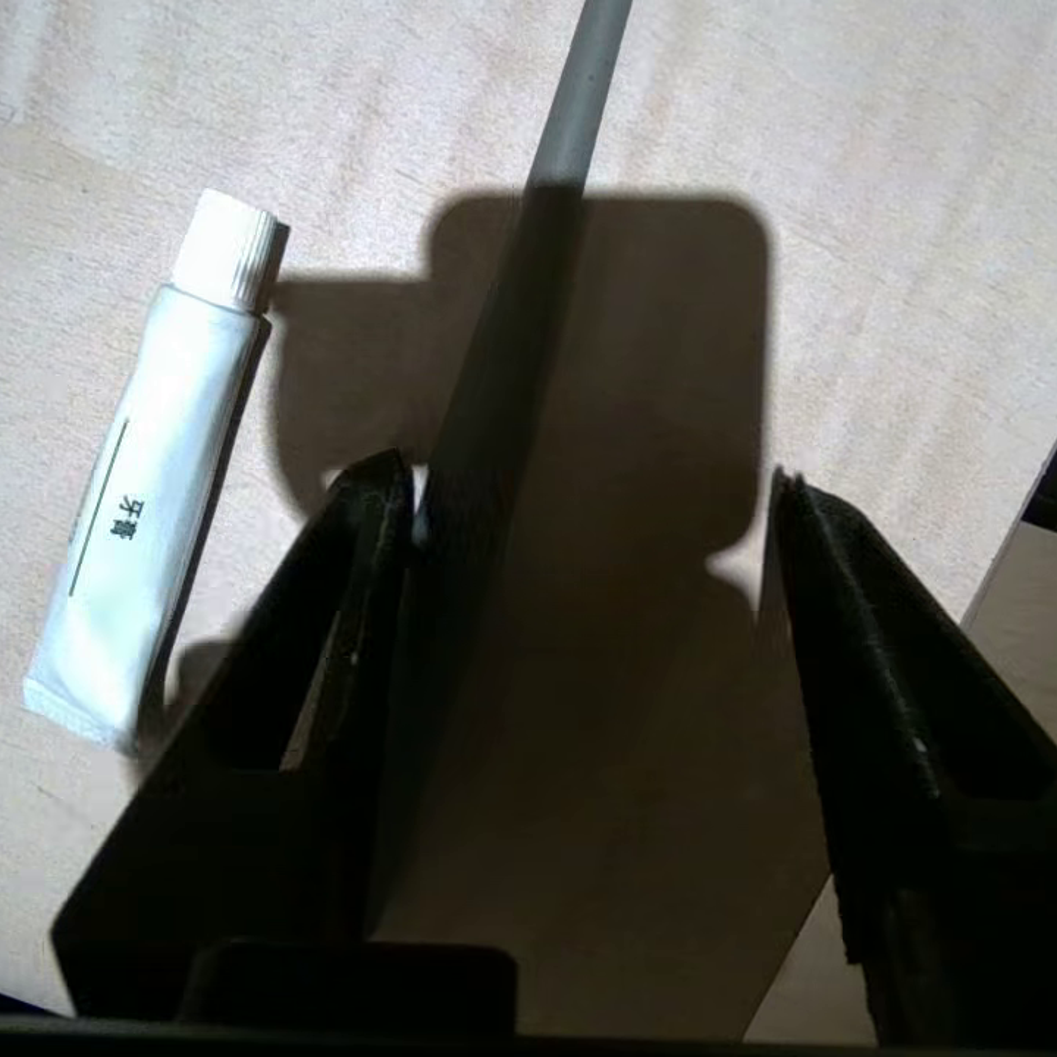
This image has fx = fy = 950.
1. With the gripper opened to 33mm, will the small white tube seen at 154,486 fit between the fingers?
Yes
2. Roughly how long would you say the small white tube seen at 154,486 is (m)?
0.073m
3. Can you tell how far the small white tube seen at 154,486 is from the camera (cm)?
11.6cm
